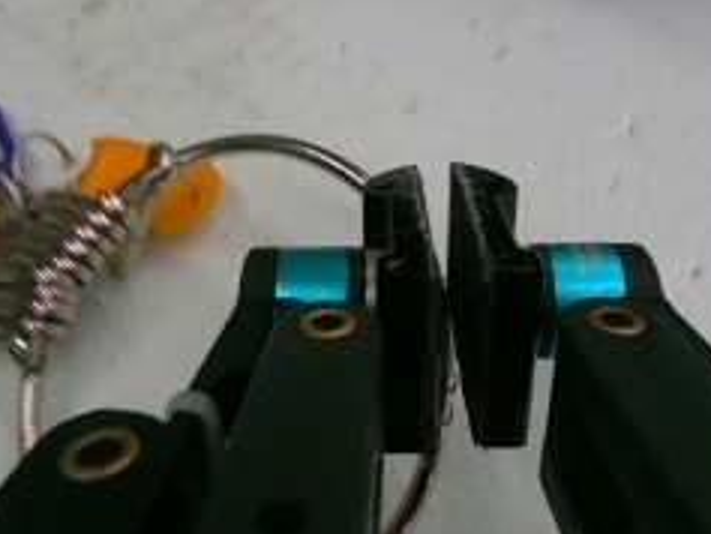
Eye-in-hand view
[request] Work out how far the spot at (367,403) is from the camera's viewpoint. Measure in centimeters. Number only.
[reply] 6.4
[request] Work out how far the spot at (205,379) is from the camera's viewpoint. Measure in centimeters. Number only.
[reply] 8.0
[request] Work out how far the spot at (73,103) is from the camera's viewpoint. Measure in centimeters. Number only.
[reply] 18.3
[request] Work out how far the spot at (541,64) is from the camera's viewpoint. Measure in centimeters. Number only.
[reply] 17.6
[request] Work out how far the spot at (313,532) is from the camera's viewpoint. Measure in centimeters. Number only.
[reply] 5.0
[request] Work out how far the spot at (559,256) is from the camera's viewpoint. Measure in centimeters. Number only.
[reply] 9.1
